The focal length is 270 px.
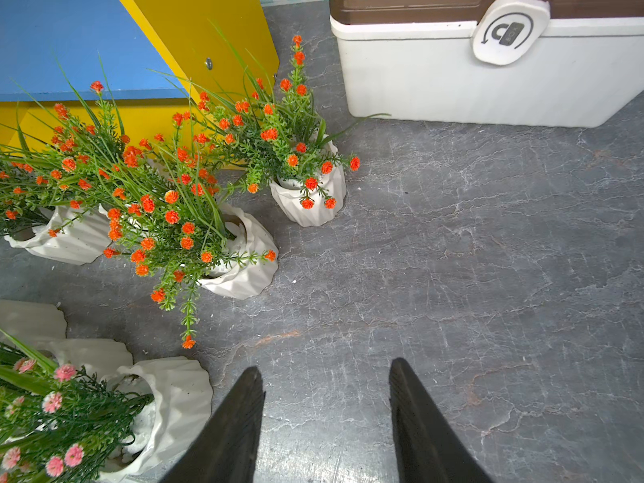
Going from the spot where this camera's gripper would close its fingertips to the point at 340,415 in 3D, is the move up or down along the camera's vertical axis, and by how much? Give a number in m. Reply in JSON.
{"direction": "down", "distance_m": 0.121}

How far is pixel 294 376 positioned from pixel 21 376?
224 mm

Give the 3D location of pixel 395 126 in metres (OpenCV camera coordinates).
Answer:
(0.104, -0.153, 0.380)

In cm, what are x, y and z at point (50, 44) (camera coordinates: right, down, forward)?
(-34.8, -23.5, 33.6)

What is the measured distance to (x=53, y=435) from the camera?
185 millimetres

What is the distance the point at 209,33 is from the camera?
27.4 centimetres

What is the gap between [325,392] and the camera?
29.5cm

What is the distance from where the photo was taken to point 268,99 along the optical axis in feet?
0.754

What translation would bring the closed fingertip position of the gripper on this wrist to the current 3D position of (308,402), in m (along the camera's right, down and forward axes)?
(-0.015, 0.113, 0.198)

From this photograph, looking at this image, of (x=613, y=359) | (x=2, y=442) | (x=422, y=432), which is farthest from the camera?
(x=613, y=359)

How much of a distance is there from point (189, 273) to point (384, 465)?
0.250 metres

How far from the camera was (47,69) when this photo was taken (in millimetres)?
321

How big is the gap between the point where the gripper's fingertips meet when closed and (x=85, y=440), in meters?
0.191

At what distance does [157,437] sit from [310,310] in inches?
6.88

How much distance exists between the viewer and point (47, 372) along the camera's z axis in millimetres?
205

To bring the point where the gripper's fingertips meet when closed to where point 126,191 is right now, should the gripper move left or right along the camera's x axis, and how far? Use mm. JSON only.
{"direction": "left", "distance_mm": 152}

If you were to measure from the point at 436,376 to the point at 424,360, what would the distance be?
0.059 ft

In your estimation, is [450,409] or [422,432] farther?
[450,409]

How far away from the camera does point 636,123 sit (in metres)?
0.326

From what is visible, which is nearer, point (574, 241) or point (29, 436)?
point (29, 436)

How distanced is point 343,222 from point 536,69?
248mm

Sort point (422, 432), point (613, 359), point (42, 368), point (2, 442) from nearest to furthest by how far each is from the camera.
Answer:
point (422, 432) < point (2, 442) < point (42, 368) < point (613, 359)

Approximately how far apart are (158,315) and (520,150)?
1.649 ft

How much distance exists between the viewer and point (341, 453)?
0.276 metres

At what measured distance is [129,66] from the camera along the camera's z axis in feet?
0.962

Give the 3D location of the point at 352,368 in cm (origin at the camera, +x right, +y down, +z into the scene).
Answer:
(3.3, 12.8, 29.7)

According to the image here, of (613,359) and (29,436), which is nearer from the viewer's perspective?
(29,436)
